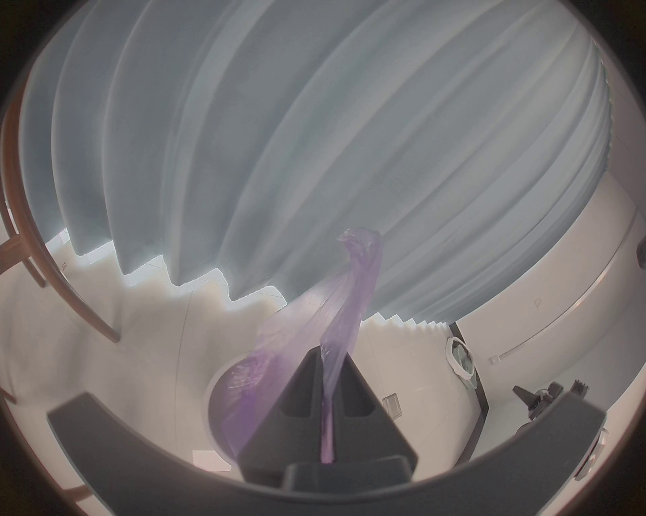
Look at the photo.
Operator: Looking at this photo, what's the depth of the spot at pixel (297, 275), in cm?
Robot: The depth is 51.5 centimeters.
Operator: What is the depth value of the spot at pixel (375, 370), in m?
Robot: Around 0.679 meters.
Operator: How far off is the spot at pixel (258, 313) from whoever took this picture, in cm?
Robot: Roughly 55.2 centimeters from the viewpoint.
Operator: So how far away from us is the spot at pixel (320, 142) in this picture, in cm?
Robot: It's roughly 23.6 centimeters from the lens.
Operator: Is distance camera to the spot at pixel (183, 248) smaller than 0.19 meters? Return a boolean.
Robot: false
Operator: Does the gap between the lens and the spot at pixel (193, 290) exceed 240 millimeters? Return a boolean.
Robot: true
